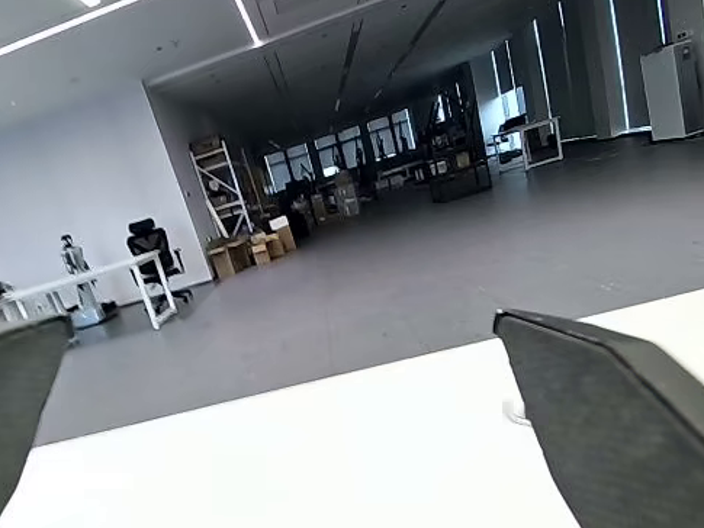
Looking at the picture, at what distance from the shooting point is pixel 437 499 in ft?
1.067

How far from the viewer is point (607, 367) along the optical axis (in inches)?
2.68

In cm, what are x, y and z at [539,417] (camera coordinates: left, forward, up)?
(-3.6, 8.6, -3.0)

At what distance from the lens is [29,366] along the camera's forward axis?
7.8 cm

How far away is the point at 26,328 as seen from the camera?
78 mm

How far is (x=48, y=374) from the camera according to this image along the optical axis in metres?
0.085

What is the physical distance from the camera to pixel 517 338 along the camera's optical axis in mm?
93

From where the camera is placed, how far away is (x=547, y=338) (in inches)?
3.24

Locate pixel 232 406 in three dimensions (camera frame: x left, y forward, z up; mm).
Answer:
(151, 530, -181)

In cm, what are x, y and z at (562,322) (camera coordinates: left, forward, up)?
(-3.8, 8.3, -1.1)

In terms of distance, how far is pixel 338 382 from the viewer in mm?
528

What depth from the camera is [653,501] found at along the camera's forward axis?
6.1 centimetres
